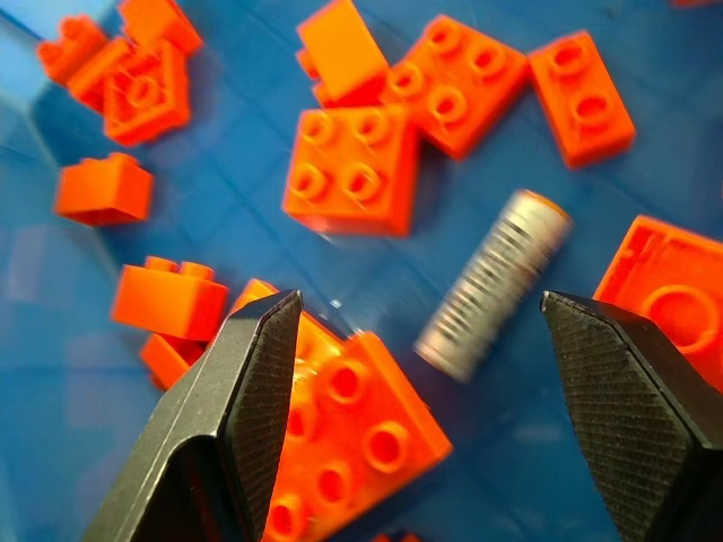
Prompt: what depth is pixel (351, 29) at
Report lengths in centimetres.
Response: ~14.3 centimetres.

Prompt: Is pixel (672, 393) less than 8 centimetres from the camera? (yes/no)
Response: Yes.

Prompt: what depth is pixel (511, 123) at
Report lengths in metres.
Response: ~0.129 metres.

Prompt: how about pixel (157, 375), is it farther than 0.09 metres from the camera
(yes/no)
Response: Yes.

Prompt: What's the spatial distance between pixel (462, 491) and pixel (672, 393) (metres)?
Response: ~0.064 metres.

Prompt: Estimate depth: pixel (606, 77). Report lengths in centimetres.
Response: ~11.5 centimetres.

